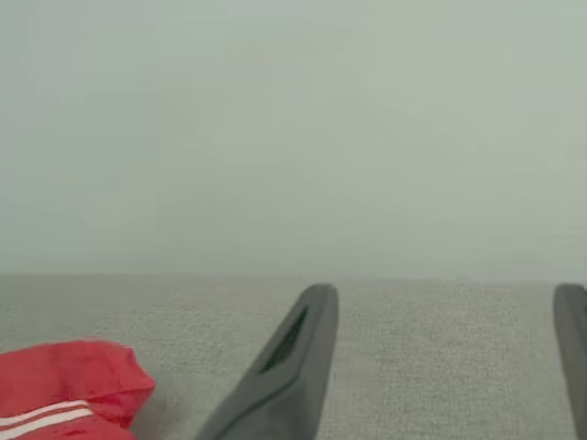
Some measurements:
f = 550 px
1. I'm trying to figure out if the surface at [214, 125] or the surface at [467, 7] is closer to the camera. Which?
the surface at [467, 7]
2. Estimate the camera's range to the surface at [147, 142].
65.2 cm
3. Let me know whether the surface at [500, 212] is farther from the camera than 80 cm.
no
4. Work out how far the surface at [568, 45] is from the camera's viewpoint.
49.1 cm
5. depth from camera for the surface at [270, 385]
8.6 cm
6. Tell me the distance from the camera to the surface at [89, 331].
40.1 cm
